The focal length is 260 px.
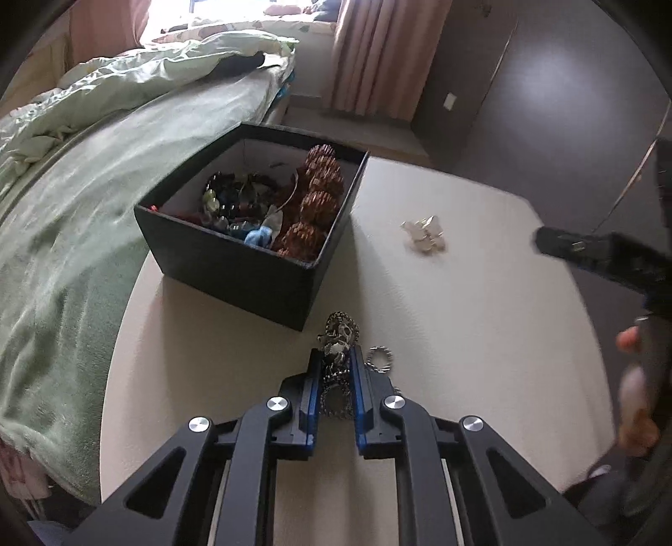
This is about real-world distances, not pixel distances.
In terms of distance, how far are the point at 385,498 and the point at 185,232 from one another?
0.163 metres

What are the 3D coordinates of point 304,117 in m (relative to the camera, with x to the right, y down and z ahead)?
(-0.185, -1.011, 1.285)

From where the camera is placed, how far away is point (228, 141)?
0.496ft

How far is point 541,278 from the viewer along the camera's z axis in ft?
0.697

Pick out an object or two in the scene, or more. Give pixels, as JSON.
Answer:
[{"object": "bed", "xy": [84, 210]}]

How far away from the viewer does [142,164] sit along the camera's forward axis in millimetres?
200

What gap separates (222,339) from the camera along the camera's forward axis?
0.429ft

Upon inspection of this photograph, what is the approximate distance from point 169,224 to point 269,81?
70.6 cm

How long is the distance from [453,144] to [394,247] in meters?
1.188

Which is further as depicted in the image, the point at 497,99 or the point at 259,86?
the point at 497,99

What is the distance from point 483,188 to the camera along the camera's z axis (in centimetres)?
28.7

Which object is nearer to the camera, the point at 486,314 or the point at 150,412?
the point at 150,412

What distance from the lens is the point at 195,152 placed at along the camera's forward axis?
0.416ft

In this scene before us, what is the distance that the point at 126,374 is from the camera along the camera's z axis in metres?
0.104

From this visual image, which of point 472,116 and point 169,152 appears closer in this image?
point 169,152

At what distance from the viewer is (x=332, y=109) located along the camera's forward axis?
1429 mm

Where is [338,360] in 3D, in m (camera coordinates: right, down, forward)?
(0.001, 0.034, 0.120)

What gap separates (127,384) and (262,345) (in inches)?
3.40
